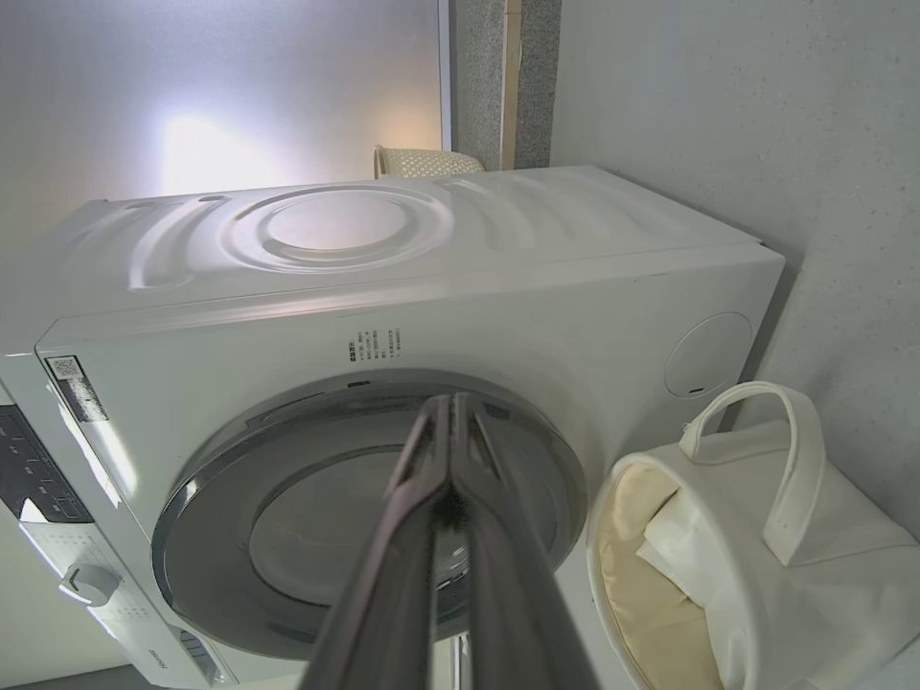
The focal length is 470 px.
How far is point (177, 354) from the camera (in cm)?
39.3
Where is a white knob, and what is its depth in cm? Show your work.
Location: (87, 583)
Opposite edges: (67, 571), (110, 596)
Size in the image = √((110 - 67)² + (596 - 571)²) = 50 px
Physical size ≈ 5.7 cm
Distance from the camera = focal length × physical size / size in the image = 470 × 5.7 / 50 = 53.6 cm
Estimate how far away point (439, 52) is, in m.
1.181
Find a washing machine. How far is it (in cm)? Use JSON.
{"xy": [172, 381], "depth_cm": 40.5}
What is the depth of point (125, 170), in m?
1.143
